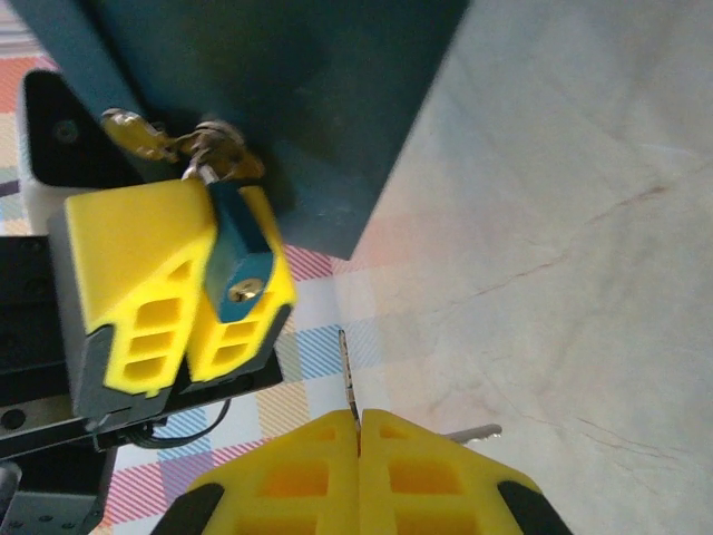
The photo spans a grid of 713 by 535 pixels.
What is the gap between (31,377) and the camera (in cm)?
13.5

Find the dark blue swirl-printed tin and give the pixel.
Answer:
(290, 100)

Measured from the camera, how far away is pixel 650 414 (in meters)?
0.106

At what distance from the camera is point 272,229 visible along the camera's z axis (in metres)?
0.108

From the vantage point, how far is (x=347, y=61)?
0.068m

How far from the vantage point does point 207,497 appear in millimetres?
61

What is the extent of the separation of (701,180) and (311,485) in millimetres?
92

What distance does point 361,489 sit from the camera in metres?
0.062

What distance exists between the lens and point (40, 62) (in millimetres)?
719

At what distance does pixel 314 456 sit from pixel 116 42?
78 millimetres

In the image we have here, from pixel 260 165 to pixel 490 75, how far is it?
94 millimetres

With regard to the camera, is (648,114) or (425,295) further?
(425,295)

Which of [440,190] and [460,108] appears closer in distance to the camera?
[460,108]

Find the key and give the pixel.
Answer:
[349,373]

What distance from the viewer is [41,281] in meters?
0.138

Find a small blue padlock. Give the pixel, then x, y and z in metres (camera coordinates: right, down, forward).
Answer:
(237, 254), at (-0.024, -0.003, 0.092)

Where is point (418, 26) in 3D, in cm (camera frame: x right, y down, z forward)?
(0.9, -3.3, 5.9)

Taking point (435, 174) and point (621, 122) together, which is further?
point (435, 174)

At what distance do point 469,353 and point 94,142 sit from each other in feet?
0.597

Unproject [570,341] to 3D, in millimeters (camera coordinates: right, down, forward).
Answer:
(66, 22, 132)
